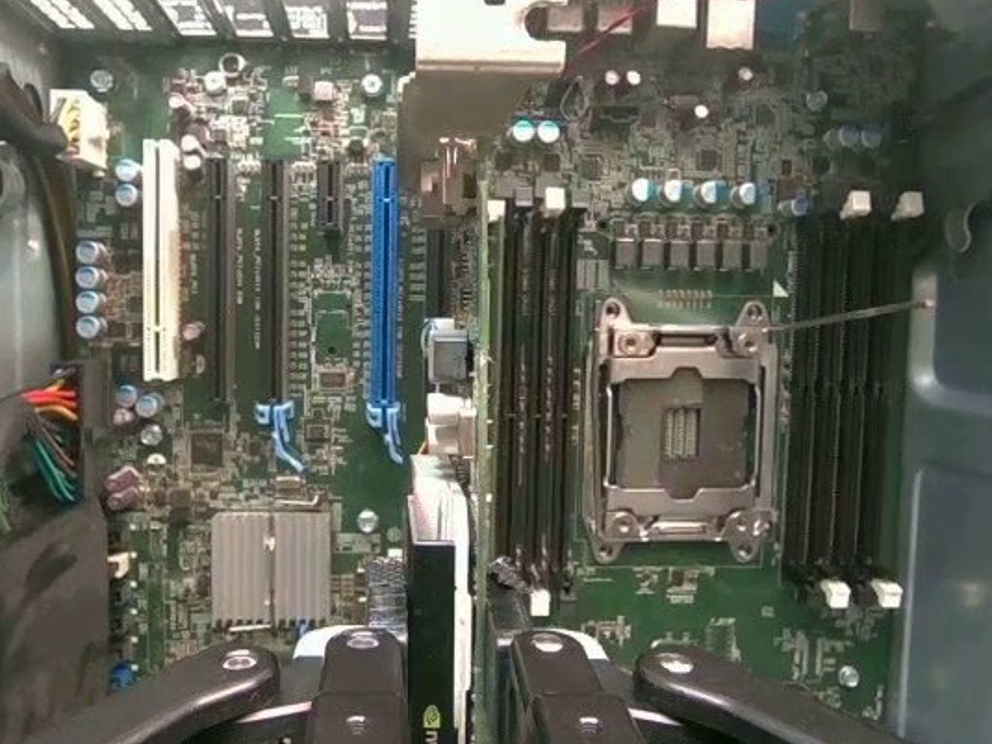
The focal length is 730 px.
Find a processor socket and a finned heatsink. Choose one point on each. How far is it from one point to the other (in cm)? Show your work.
Processor socket: at (686, 433), depth ≈ 28.3 cm
Finned heatsink: at (271, 564), depth ≈ 27.7 cm
Difference across the image ≈ 16.8 cm
Depth difference = 28.3 − 27.7 = 0.6 cm
Distance = √(difference across the image² + depth difference²) = √(16.8² + 0.6²) = 16.8 cm
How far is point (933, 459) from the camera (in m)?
0.274
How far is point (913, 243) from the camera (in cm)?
27.9
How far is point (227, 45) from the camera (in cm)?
27.0
